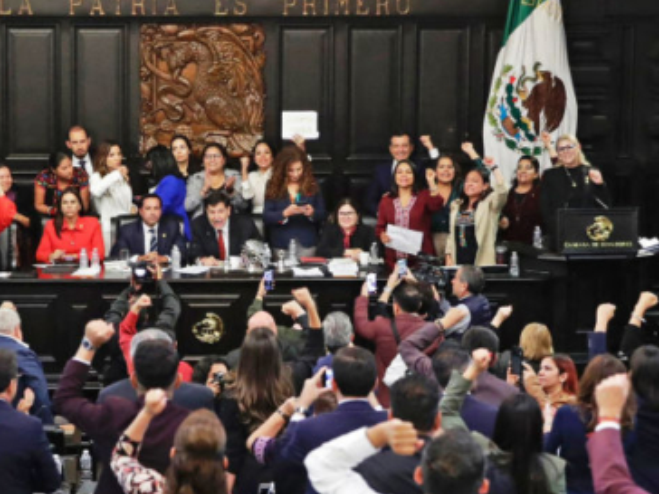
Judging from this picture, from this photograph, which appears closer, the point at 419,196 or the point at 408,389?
the point at 408,389

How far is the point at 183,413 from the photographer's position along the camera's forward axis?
506cm

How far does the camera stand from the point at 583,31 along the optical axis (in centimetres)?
1271

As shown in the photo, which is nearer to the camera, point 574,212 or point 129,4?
point 574,212

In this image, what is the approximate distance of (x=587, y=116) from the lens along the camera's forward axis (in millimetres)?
12748

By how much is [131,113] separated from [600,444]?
355 inches

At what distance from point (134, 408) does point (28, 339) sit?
501 cm

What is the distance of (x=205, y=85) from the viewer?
12.6 meters

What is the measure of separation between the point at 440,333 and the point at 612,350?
4.39 m

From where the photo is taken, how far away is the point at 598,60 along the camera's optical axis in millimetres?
12766

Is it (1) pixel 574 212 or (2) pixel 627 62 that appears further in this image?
(2) pixel 627 62

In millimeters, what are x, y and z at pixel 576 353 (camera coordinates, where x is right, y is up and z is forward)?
(1746, -757, 10563)

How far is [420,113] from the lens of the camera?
12793 millimetres

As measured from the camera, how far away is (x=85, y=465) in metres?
6.63

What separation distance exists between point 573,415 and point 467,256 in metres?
5.62

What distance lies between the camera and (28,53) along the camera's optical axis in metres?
12.4

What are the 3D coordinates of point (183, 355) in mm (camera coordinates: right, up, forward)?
(-1023, -763, 10258)

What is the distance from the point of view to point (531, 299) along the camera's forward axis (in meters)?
10.6

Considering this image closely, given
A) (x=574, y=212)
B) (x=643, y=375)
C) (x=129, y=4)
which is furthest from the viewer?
(x=129, y=4)

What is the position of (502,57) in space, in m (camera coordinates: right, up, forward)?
(1.45, 1.60, 12.44)

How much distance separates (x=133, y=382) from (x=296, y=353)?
214cm

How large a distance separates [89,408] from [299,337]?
2.54m

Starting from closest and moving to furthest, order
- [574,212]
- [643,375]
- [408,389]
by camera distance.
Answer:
[408,389], [643,375], [574,212]
